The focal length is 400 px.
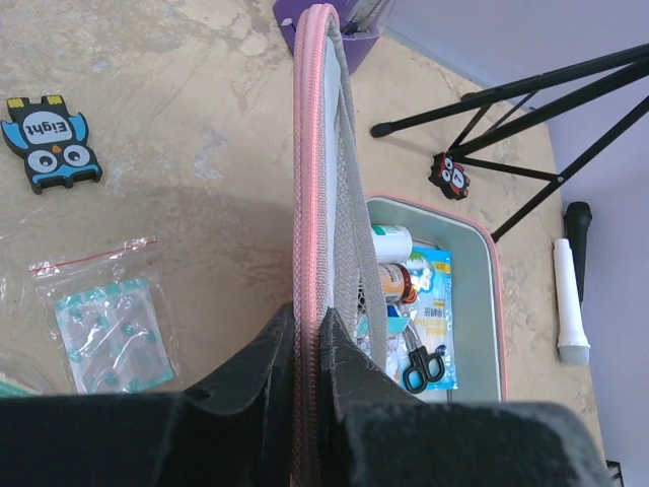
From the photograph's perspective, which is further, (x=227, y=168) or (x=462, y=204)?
(x=462, y=204)

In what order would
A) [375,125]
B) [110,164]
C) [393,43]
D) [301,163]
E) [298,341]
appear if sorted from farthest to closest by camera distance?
1. [393,43]
2. [375,125]
3. [110,164]
4. [301,163]
5. [298,341]

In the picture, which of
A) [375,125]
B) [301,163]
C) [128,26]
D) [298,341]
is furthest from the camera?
[375,125]

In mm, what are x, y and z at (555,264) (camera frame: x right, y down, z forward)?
(429, 34, 751)

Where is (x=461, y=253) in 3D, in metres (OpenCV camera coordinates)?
(0.176, 0.009, 0.532)

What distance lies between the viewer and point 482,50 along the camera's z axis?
68.2 centimetres

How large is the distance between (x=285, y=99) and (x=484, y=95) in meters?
0.233

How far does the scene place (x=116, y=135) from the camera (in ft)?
1.123

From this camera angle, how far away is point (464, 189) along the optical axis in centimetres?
60.0

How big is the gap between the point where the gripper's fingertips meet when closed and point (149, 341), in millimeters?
231

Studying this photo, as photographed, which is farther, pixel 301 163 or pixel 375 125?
pixel 375 125

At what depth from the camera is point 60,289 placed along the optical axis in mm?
296

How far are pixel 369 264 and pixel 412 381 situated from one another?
0.966 feet

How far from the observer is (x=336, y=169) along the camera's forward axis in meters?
0.174

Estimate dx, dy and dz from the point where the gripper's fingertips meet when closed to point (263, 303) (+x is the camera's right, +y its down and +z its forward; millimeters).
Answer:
(-59, 32, 242)

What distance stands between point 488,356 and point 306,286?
440mm

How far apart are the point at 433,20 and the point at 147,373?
24.71 inches

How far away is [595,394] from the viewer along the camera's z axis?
75.2cm

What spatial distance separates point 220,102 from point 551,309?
2.147ft

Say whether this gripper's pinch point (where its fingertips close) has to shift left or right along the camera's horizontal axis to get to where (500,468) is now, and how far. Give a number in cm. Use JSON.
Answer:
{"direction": "right", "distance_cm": 2.1}

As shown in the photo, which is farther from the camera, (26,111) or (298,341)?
(26,111)

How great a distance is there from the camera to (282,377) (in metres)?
0.081

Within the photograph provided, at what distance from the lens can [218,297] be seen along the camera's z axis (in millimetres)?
366

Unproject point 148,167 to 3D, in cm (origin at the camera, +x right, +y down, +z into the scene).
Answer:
(-16.4, -7.1, 35.3)

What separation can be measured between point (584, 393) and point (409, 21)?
0.723 m

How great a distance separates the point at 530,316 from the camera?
2.201 ft

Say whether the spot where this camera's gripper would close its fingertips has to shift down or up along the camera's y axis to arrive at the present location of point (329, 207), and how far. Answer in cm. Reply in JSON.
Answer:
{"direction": "up", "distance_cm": 3.9}
